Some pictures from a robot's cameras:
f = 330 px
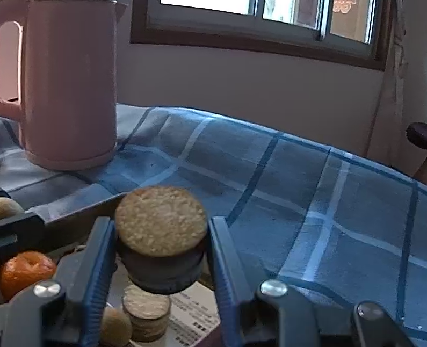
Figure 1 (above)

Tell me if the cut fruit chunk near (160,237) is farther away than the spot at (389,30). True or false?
False.
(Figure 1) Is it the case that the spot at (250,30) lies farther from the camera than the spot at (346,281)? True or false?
True.
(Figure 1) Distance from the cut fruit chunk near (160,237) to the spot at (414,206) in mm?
373
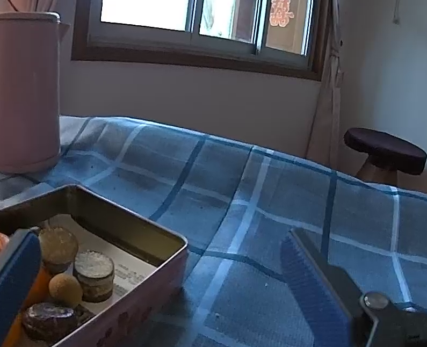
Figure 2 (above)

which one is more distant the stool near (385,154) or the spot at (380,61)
spot at (380,61)
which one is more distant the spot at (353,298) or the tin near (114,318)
tin near (114,318)
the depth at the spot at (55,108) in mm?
441
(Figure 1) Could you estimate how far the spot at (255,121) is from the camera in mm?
1621
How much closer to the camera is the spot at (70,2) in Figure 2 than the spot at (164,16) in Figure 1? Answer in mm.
175
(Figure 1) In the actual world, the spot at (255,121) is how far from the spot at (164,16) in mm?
695
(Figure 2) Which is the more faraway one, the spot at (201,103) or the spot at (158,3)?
spot at (201,103)
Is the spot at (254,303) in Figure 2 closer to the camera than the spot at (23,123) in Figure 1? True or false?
True.
